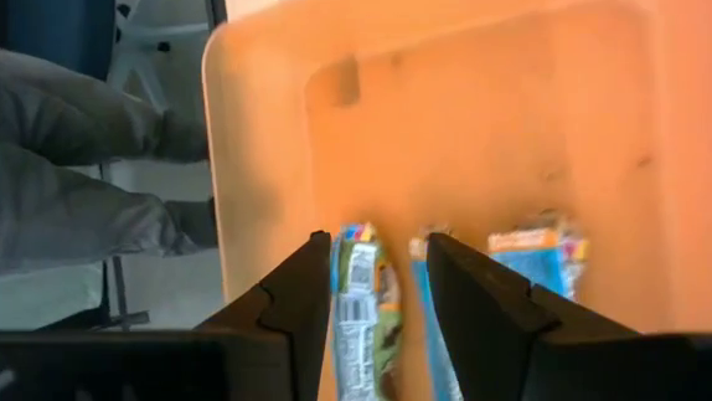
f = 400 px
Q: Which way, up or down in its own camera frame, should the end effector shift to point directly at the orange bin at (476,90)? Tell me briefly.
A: In the picture, up.
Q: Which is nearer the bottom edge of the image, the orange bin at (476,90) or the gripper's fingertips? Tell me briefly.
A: The gripper's fingertips are nearer the bottom of the image than the orange bin at (476,90).
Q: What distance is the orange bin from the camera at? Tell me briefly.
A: Around 7.4 inches.
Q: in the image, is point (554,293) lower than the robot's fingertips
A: Yes.
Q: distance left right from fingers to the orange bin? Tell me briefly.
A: 2.1 inches right, more or less.
